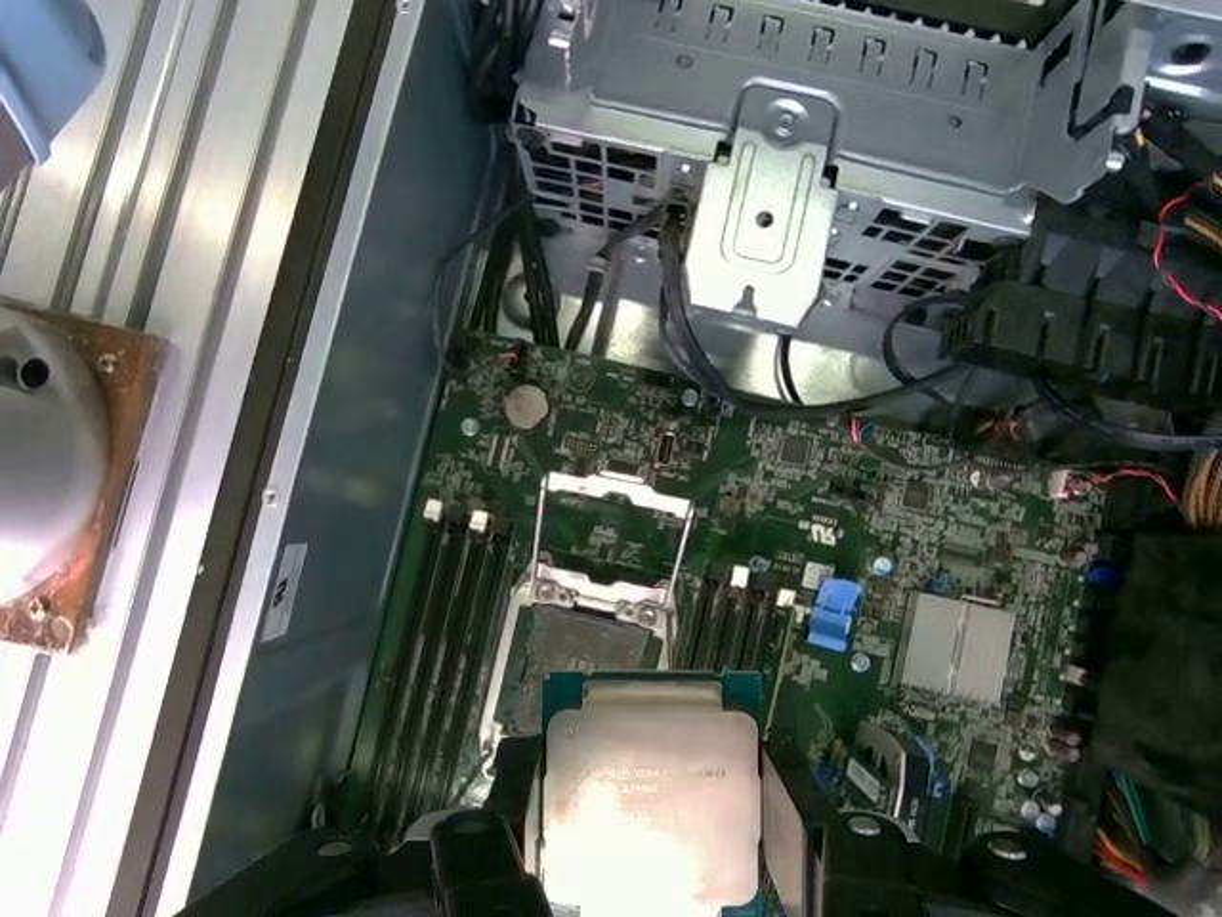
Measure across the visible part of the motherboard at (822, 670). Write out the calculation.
Physical span ~ 29.8 cm
Opposite edges: (398, 575), (1054, 723)
Apparent span = sqrt((1054 - 398)**2 + (723 - 575)**2) = 672 px
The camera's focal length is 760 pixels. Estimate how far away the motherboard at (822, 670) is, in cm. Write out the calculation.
Distance = focal length * physical span / apparent span = 760 * 29.8 / 672 = 33.7 cm
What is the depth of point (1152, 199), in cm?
25.8
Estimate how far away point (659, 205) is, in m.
0.317
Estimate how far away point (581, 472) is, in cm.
34.4
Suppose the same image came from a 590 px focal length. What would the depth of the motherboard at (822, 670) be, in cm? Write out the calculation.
Distance = focal length * physical span / apparent span = 590 * 29.8 / 672 = 26.2 cm
